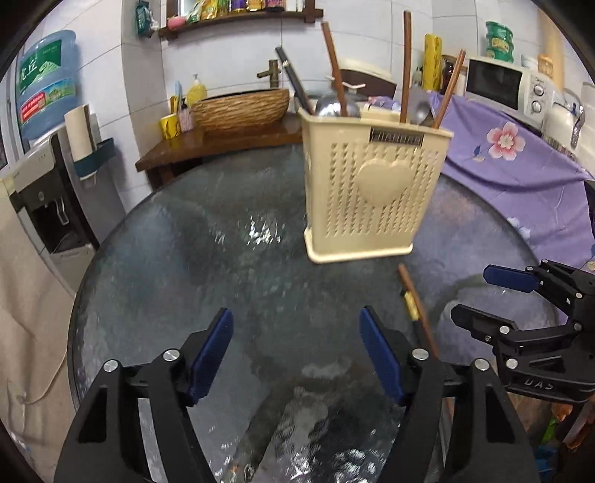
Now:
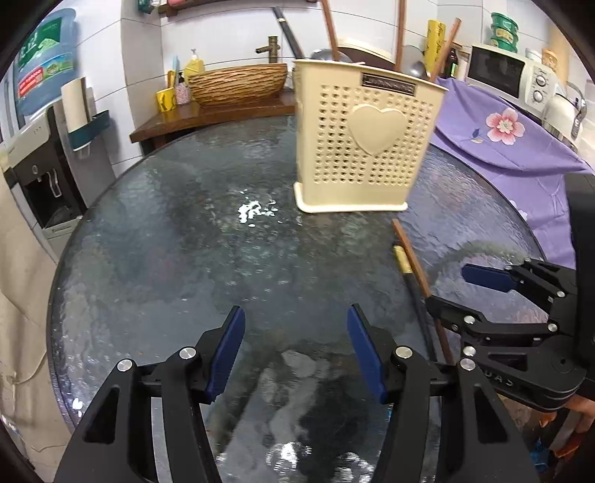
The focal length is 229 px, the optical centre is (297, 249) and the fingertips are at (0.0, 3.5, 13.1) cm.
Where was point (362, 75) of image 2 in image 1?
[369, 131]
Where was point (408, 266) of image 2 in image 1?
[414, 312]
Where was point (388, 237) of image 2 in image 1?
[393, 277]
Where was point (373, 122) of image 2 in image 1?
[381, 176]
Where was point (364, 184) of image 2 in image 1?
[371, 233]
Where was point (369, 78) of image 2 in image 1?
[376, 133]
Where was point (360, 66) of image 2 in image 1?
[365, 111]
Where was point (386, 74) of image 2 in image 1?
[394, 129]
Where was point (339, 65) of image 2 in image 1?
[348, 124]
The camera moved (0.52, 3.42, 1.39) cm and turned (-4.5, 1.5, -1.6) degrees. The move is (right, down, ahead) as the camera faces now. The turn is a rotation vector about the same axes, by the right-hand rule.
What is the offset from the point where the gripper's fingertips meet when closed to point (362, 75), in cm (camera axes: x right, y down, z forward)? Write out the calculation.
Same point in image 1: (369, 131)
Lens distortion: too large to triangulate
Depth ~ 13.6 cm
Right of the camera ~ 5.1 cm
Down from the camera ~ -13.8 cm
From the fingertips = (right, down, depth) - fingertips = (5.1, -13.8, 13.6) - (0.0, 3.5, 13.1) = (5.1, -17.3, 0.5) cm
Between the fingers? no
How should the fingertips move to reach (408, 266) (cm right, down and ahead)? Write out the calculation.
Same point in image 1: (414, 312)
Lens distortion: too large to triangulate
Depth ~ 19.1 cm
Right of the camera ~ 10.1 cm
Down from the camera ~ 1.5 cm
From the fingertips = (right, down, depth) - fingertips = (10.1, 1.5, 19.1) - (0.0, 3.5, 13.1) = (10.1, -2.0, 6.0) cm
Between the fingers? no
